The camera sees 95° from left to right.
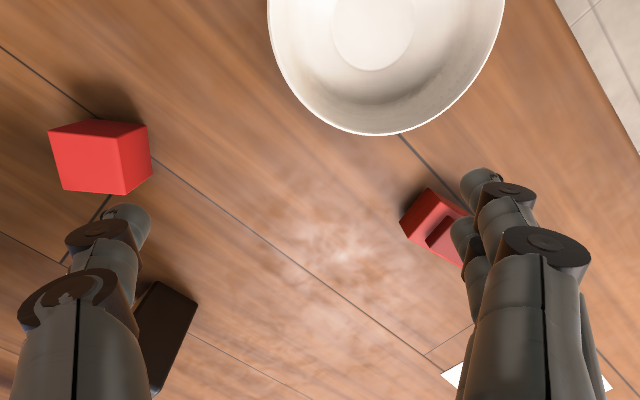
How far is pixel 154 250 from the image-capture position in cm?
32.9

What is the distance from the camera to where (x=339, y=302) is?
37.4 cm

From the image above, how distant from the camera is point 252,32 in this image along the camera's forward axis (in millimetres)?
242

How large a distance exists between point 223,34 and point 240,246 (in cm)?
20.9

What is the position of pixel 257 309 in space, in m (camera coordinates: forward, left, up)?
(0.373, 0.080, -0.139)

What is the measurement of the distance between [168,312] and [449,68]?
0.37 m

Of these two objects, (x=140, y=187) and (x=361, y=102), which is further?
(x=140, y=187)

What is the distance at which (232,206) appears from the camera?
1.015 feet

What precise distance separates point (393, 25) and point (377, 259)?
0.783ft

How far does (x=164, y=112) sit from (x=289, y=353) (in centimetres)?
34.3

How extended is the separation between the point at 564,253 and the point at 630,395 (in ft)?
2.30

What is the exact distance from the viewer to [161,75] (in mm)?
253

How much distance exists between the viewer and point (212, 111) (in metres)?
0.27

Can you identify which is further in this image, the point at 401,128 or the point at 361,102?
the point at 361,102

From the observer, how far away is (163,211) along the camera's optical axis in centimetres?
30.9

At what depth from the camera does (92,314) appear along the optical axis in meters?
0.07

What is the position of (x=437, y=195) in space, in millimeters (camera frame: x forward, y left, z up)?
(294, -118, 5)

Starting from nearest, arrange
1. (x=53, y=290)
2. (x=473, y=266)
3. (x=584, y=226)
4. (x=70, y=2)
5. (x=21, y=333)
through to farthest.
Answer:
(x=53, y=290)
(x=473, y=266)
(x=70, y=2)
(x=584, y=226)
(x=21, y=333)

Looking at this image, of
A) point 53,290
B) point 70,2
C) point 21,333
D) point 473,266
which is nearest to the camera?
point 53,290

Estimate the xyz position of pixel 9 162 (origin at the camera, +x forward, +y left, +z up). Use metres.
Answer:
(0.280, 0.296, 0.036)

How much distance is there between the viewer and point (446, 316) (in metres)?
0.39

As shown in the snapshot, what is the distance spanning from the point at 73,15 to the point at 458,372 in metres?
0.61

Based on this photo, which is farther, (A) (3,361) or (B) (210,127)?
(A) (3,361)
